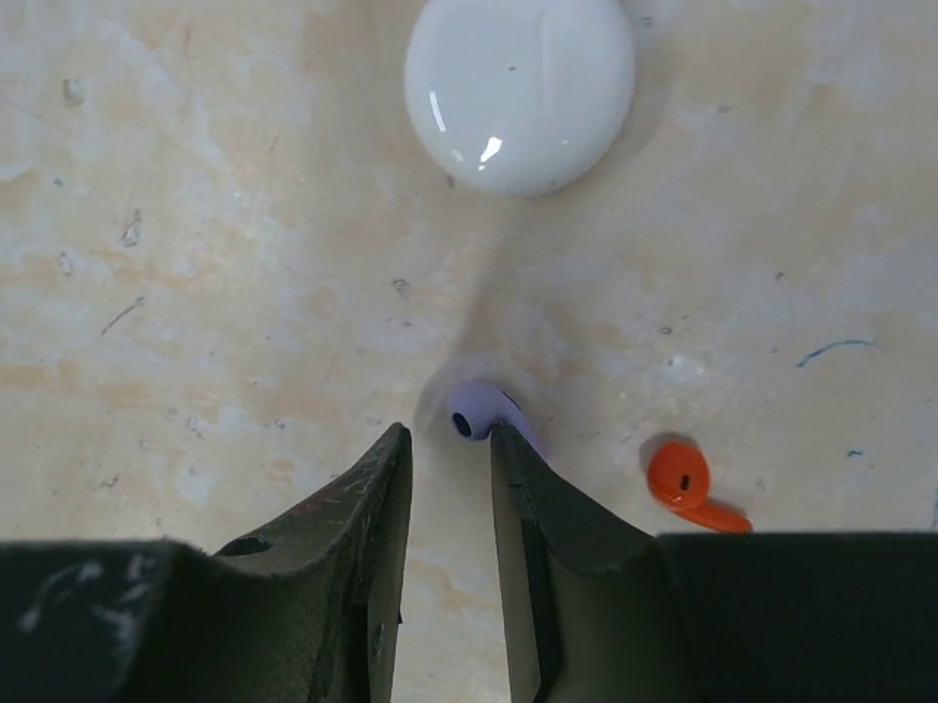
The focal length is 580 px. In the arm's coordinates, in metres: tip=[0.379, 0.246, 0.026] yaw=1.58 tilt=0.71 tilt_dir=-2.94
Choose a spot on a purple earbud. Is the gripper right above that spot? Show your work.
Purple earbud: pixel (477, 403)
Going straight down, the gripper lands at: (458, 426)
Error right in the image ≈ 0.005 m
Error up in the image ≈ 0.007 m
Image right, in the arm's axes = (cos(yaw), sin(yaw)) = (cos(1.58), sin(1.58)) = (-0.009, 1.000)
Image up, in the arm's axes = (-sin(yaw), cos(yaw)) = (-1.000, -0.009)
Move = error right · image right + error up · image up = 0.005 · (-0.009, 1.000) + 0.007 · (-1.000, -0.009) = (-0.007, 0.005) m
Goal = tip + move = (0.379, 0.246) + (-0.007, 0.005) = (0.372, 0.251) m
Length of the move = √((-0.007)² + 0.005²) = 0.009 m
Lined up (within 0.02 m)? 0.009 < 0.02, so yes
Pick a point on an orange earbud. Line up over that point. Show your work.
Orange earbud: pixel (679, 475)
Going straight down, the gripper lands at: (458, 426)
Error right in the image ≈ 0.056 m
Error up in the image ≈ -0.007 m
Image right, in the arm's axes = (cos(yaw), sin(yaw)) = (cos(1.58), sin(1.58)) = (-0.009, 1.000)
Image up, in the arm's axes = (-sin(yaw), cos(yaw)) = (-1.000, -0.009)
Move = error right · image right + error up · image up = 0.056 · (-0.009, 1.000) + (-0.007) · (-1.000, -0.009) = (0.006, 0.056) m
Goal = tip + move = (0.379, 0.246) + (0.006, 0.056) = (0.385, 0.302) m
Length of the move = √(0.006² + 0.056²) = 0.056 m
Already lined up (within 0.02 m)? 0.056 ≥ 0.02, so no
